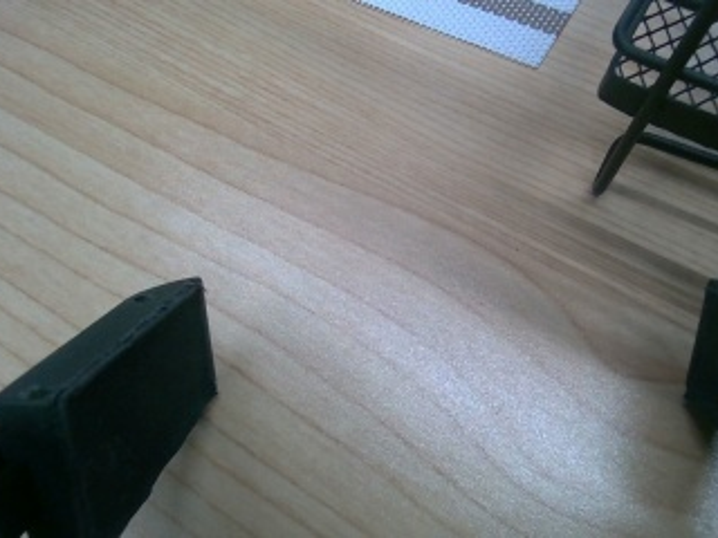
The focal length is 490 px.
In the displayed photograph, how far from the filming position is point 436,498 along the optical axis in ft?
0.287

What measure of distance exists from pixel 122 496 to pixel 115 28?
13.9cm

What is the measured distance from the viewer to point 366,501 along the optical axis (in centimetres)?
8.9

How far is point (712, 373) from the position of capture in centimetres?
7.4

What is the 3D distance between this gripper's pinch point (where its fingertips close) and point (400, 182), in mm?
30

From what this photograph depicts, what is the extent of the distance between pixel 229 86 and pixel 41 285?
0.068 m

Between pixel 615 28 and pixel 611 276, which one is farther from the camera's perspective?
pixel 611 276

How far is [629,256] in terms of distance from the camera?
0.104 meters

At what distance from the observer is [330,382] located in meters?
0.099

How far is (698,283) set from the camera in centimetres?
10.0

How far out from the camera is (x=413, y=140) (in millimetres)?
123

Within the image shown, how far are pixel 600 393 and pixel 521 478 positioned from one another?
0.076 ft

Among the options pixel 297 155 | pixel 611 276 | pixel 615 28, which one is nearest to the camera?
pixel 615 28

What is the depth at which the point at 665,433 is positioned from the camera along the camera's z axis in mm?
88

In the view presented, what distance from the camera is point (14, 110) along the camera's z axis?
0.139 m

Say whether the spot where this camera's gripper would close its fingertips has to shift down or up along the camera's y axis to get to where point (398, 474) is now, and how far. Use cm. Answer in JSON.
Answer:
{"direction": "down", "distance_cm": 3.2}

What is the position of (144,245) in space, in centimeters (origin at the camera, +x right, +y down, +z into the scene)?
(-4.9, -0.5, 11.6)

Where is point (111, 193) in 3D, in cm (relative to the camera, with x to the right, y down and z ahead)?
(-5.9, -1.8, 12.4)

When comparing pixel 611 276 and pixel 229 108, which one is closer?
pixel 611 276

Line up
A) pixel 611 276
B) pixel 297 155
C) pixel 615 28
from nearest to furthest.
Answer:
pixel 615 28 < pixel 611 276 < pixel 297 155

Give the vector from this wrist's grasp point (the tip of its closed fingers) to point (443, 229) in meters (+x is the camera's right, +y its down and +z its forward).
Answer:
(0.000, -0.015, 0.000)

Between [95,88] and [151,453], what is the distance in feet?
0.366

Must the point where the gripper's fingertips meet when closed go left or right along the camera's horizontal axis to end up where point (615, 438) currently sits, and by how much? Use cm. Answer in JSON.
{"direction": "right", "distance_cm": 2.9}

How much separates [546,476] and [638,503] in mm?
17

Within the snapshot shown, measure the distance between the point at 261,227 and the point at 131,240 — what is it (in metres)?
0.030

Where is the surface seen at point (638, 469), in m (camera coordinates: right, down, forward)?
(0.052, 0.037, 0.086)

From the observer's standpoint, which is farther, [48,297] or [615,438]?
[48,297]
